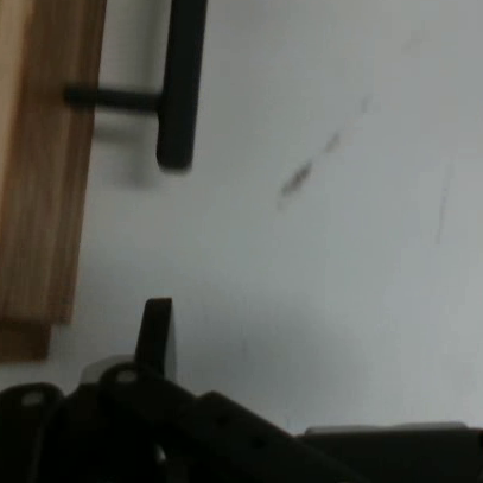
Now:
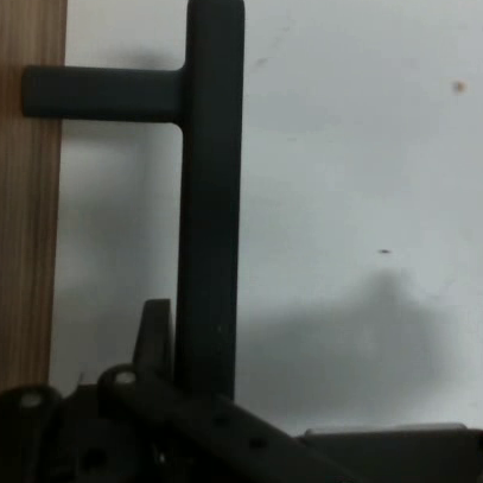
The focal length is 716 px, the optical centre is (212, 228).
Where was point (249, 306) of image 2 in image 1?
out of view
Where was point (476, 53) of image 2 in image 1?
out of view
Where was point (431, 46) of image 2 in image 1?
out of view
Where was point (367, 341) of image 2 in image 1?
out of view
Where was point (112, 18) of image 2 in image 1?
out of view
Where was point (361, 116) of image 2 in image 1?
out of view
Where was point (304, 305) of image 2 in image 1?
out of view
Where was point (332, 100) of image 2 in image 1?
out of view
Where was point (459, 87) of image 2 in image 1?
out of view
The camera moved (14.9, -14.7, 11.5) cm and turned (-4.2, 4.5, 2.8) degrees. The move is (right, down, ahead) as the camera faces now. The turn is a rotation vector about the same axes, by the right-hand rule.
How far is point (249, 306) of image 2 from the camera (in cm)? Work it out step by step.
Same point in image 1: out of view, so can't triangulate
Depth by eye ≈ 23.9 cm
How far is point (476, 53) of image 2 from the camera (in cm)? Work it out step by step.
Same point in image 1: out of view, so can't triangulate
Depth by eye ≈ 24.7 cm
